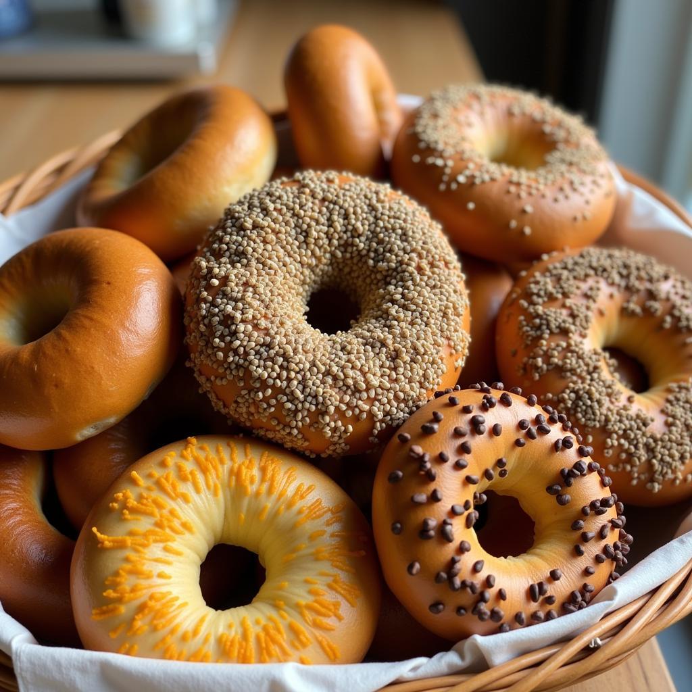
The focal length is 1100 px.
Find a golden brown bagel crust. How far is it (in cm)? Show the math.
Pixel: (240, 515)
Endpoints: (76, 550), (377, 569)
Apparent span = √((377 − 76)² + (569 − 550)²) = 302 px
True span ≈ 10.5 cm
Depth = focal length × true span / apparent span = 1100 × 10.5 / 302 = 38.2 cm
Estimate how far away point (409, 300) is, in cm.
42.4
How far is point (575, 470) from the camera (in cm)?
39.3
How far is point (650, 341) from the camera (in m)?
0.465
